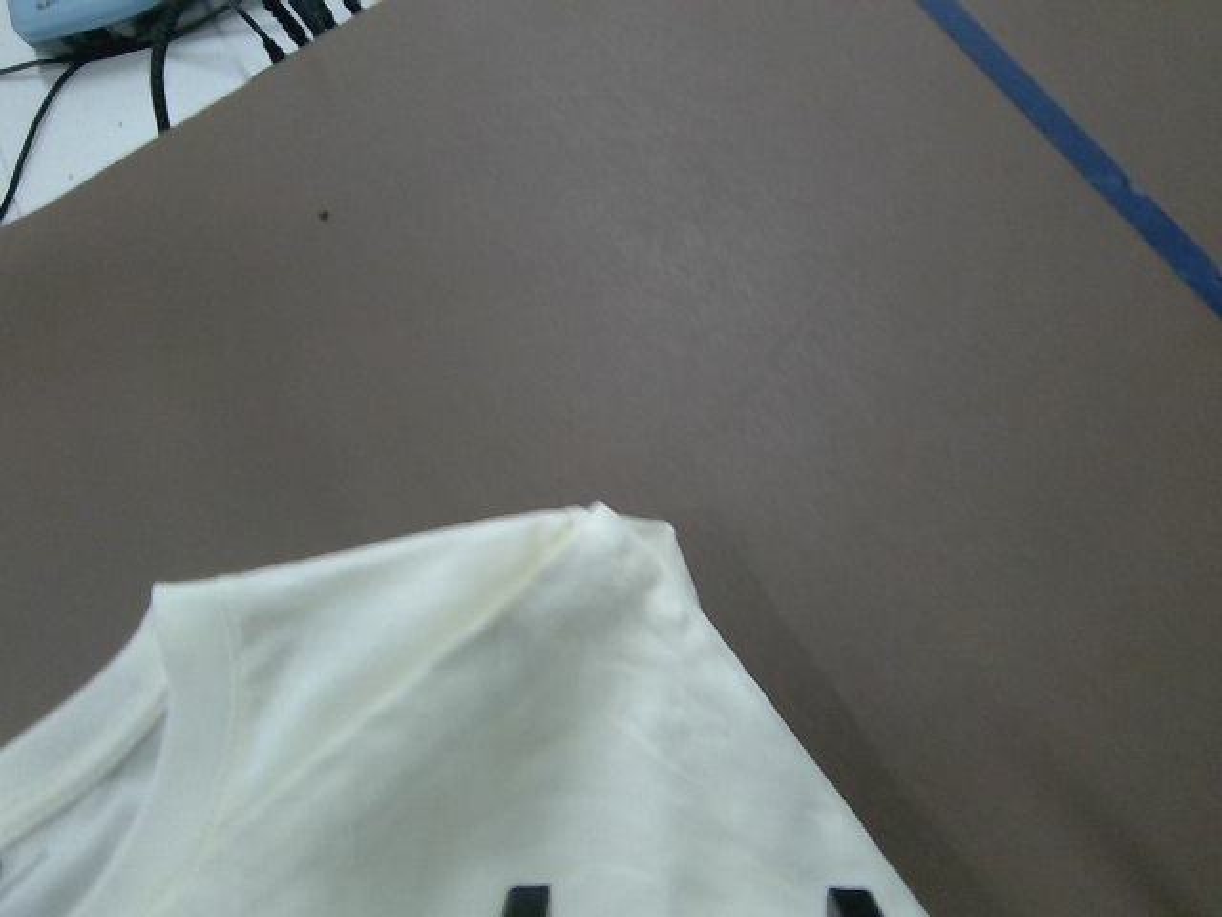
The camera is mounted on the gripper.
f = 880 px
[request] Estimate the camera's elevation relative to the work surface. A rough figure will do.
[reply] The camera is at 0.24 meters.
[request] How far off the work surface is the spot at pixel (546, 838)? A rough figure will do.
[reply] It's 0.00 meters up.
